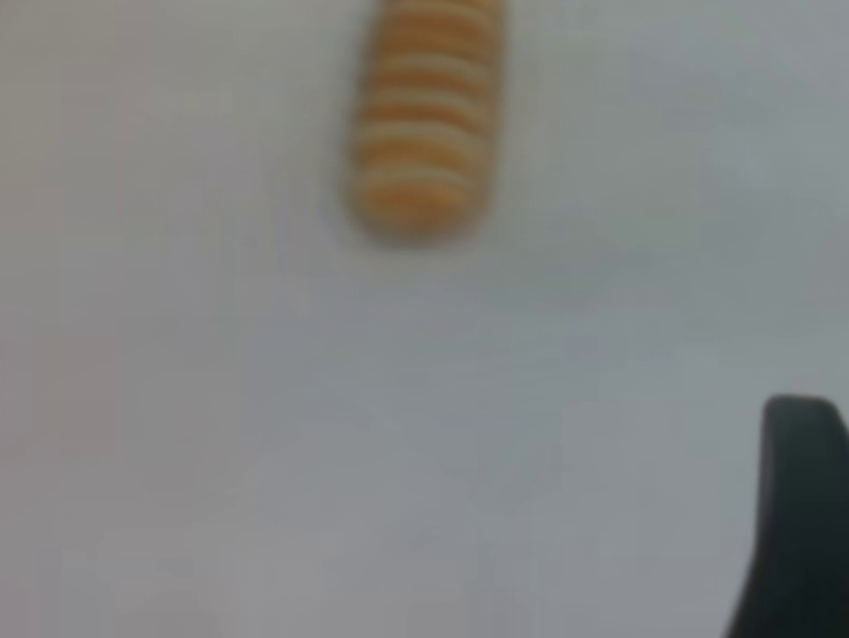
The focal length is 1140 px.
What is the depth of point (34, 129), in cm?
50.7
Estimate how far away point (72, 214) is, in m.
0.49
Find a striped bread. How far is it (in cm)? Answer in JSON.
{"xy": [429, 99], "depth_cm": 49.2}
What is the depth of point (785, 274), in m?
0.52
